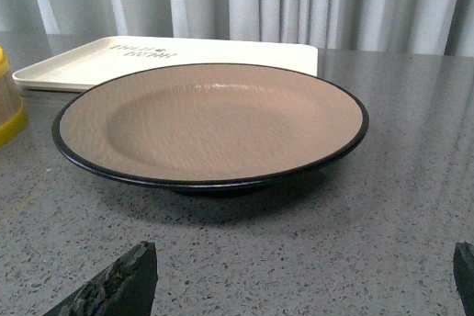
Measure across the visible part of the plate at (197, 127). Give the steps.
Physical size ≈ 20.6 cm
Edges: (52, 133), (367, 121)
Apparent size = sqrt((367 - 52)^2 + (133 - 121)^2) = 315 px
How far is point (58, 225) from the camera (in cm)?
22.7
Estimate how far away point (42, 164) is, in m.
0.292
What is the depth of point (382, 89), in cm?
47.8
